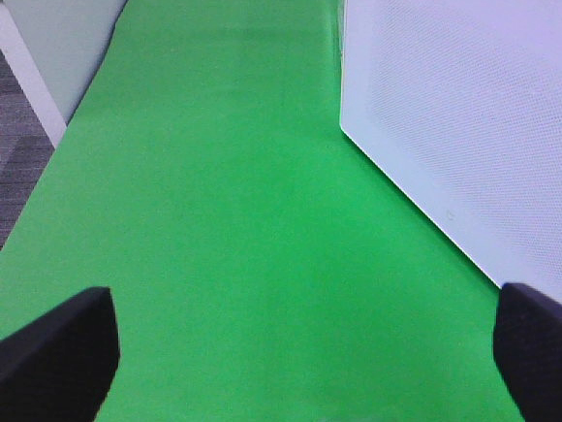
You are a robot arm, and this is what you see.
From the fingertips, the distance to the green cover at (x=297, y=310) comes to twenty-nine centimetres.
